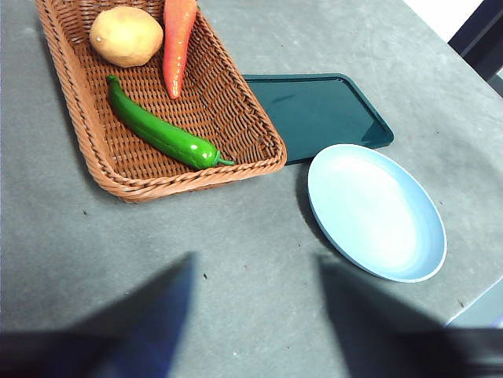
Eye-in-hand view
Would taping a card over the right half of the image leave the green pepper near 160,130 mostly uncovered? Yes
Seen from the wrist camera, if a straight sideways move brings the gripper against the green pepper near 160,130, which side of the green pepper near 160,130, right or left, stays untouched? Left
